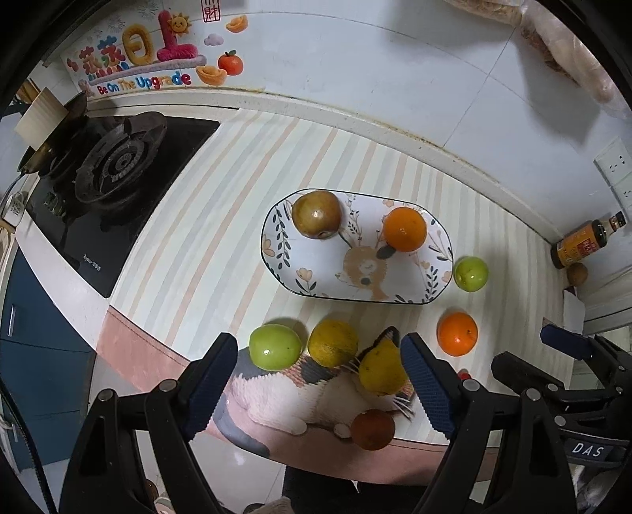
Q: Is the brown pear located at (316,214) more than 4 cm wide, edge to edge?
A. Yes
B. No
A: A. Yes
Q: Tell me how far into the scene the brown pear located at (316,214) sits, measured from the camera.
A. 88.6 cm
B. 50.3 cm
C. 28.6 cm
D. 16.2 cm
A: C. 28.6 cm
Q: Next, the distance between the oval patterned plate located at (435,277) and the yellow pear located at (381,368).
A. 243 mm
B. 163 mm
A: B. 163 mm
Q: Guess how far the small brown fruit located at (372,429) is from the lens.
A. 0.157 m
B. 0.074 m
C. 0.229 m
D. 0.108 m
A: C. 0.229 m
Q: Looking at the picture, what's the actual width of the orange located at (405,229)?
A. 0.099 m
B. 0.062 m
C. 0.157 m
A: B. 0.062 m
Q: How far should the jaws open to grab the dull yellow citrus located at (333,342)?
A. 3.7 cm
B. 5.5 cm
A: B. 5.5 cm
